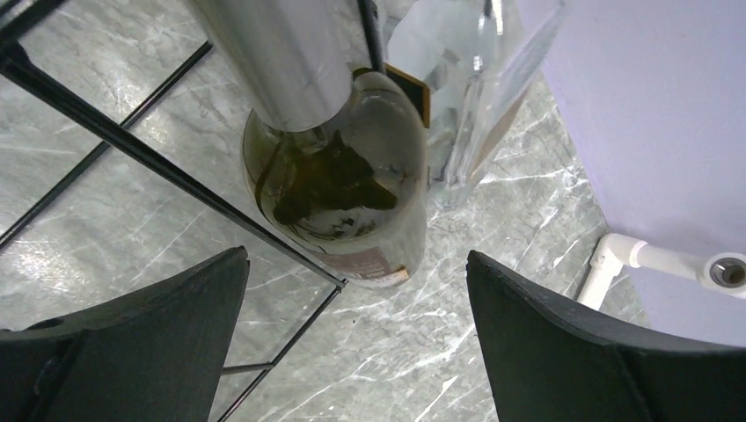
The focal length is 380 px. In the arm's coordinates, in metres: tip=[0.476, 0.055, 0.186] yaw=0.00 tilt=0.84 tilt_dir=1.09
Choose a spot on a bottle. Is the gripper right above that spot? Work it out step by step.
Bottle: pixel (335, 147)
Spot straight below the gripper: (349, 253)
Offset right in the image ≈ -0.015 m
Offset up in the image ≈ 0.043 m
Image right, in the arm's axes = (cos(yaw), sin(yaw)) = (cos(0.00), sin(0.00)) = (1.000, 0.000)
Image up, in the arm's axes = (-sin(yaw), cos(yaw)) = (0.000, 1.000)
Move = offset right · image right + offset up · image up = -0.015 · (1.000, 0.000) + 0.043 · (0.000, 1.000) = (-0.015, 0.043) m
Target = tip + move = (0.476, 0.055) + (-0.015, 0.043) = (0.461, 0.098) m
Length of the move = √((-0.015)² + 0.043²) = 0.046 m
Lined up (within 0.02 m)? 0.046 ≥ 0.02, so no
